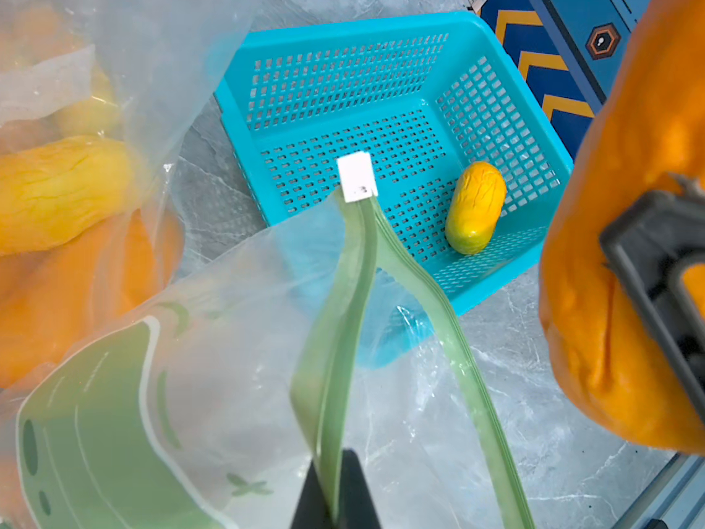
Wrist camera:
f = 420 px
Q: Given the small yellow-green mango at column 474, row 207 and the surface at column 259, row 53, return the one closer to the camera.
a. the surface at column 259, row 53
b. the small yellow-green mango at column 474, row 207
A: a. the surface at column 259, row 53
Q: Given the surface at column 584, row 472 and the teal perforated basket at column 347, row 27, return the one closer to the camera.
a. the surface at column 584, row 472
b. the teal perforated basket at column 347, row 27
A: b. the teal perforated basket at column 347, row 27
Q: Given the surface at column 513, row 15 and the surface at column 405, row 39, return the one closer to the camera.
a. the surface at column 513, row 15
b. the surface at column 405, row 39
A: b. the surface at column 405, row 39
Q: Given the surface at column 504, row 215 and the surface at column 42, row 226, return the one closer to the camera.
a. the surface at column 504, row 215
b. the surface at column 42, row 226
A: b. the surface at column 42, row 226
